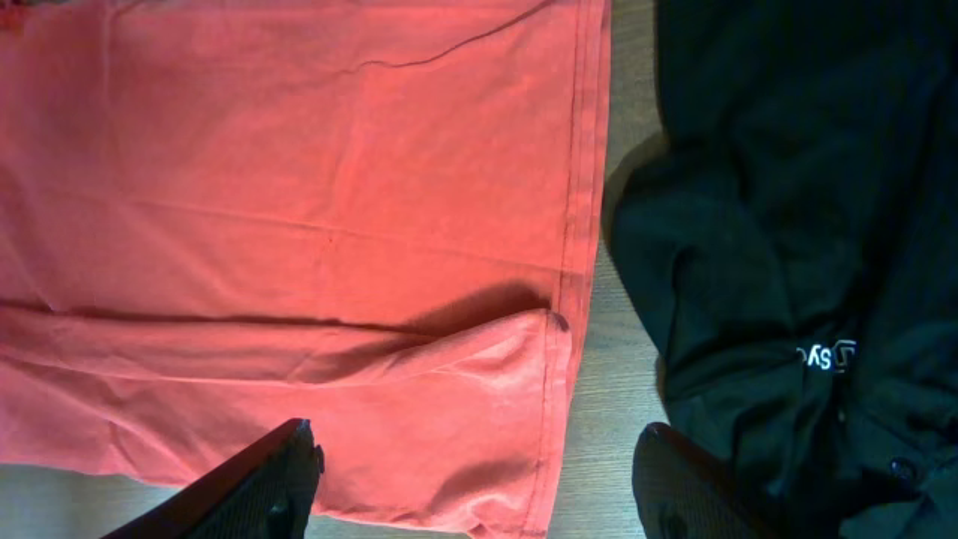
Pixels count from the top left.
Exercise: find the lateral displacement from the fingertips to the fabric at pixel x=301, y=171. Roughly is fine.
12 cm to the left

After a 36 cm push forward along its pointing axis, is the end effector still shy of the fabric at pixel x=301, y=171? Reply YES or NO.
NO

